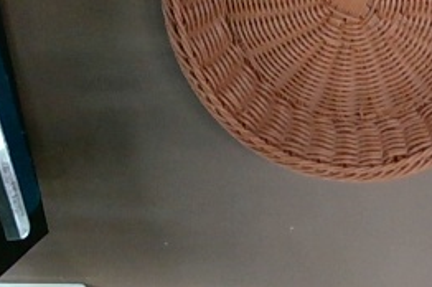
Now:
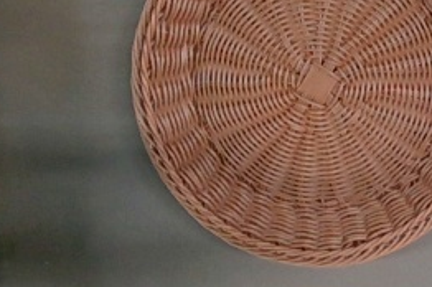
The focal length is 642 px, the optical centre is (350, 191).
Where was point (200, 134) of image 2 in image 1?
[235, 52]
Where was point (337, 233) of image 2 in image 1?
[377, 147]
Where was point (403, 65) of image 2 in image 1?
out of view
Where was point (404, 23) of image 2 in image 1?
out of view
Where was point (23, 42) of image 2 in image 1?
out of view
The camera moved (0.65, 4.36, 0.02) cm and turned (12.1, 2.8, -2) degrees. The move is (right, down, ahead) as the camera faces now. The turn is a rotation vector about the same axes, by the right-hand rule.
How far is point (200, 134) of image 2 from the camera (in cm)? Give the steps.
Match in image 1: (235, 52)
Lens distortion: small
Without the rotation = (235, 52) rotated by (-12.1, -2.8, 2) degrees = (208, 185)
Parallax in y = 185 - 134 = 51 px
Pixels from centre = 185 - 191 = -6 px
Depth = (focal length * move down - pixels from centre * move ahead) / parallax = (642 * 4.36 - (-6) * 0.02) / 51 = (2799.12 - (-0.12)) / 51 = 2799.24 / 51 = 54.9 cm
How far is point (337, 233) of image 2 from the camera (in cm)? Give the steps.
Match in image 1: (377, 147)
Lens distortion: small
Without the rotation = (377, 147) rotated by (-12.1, -2.8, 2) degrees = (345, 284)
Parallax in y = 284 - 233 = 51 px
Pixels from centre = 284 - 191 = 93 px
Depth = (focal length * move down - pixels from centre * move ahead) / parallax = (642 * 4.36 - 93 * 0.02) / 51 = (2799.12 - 1.86) / 51 = 2797.26 / 51 = 54.8 cm
